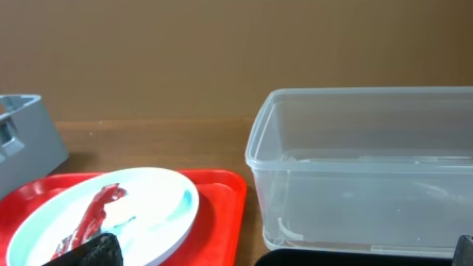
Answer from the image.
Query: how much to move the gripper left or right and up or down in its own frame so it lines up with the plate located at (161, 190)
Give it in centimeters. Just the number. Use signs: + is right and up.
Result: [-15.4, -17.4]
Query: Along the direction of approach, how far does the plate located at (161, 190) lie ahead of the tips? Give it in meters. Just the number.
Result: 0.272
